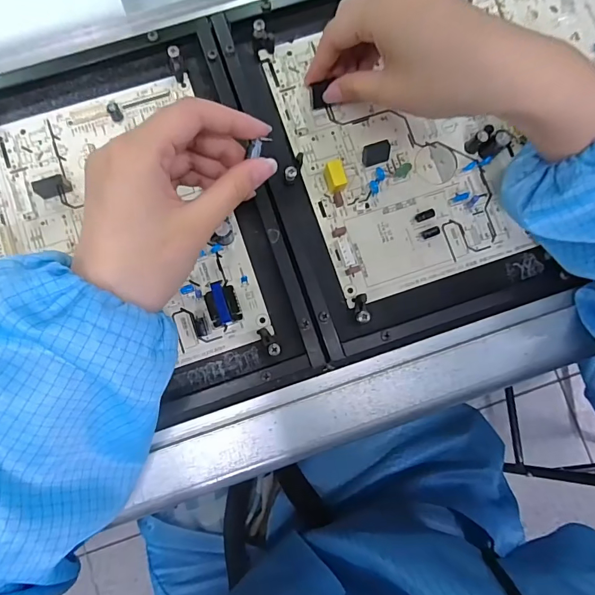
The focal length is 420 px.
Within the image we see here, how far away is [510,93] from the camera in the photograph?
0.237 meters

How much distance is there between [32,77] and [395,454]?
445 mm

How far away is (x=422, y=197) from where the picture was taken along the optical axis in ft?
1.021

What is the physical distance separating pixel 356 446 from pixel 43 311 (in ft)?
1.161

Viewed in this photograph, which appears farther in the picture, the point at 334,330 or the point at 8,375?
the point at 334,330

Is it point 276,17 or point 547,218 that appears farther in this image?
point 276,17

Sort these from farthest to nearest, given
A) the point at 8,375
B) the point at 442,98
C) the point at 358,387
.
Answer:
the point at 358,387, the point at 442,98, the point at 8,375

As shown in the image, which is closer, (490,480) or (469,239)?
(469,239)

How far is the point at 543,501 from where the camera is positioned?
40.74 inches

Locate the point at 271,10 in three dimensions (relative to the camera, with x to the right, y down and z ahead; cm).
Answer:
(-2.0, -20.7, 30.8)

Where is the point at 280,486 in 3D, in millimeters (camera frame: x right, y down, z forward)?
(-18, 184, 405)

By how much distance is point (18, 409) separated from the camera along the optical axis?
175mm

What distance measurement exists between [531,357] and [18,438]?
30.3cm

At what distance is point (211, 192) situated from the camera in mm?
208

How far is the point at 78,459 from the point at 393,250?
0.236 metres

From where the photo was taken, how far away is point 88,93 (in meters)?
0.296

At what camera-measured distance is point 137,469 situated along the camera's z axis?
242mm

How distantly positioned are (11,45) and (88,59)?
5.2 cm

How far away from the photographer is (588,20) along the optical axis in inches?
13.43

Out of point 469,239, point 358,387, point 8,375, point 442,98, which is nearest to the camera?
point 8,375

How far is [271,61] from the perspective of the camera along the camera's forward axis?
0.313 metres

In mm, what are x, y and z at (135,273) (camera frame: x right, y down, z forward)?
(-75, -11, 187)

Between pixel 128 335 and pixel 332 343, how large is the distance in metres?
0.143
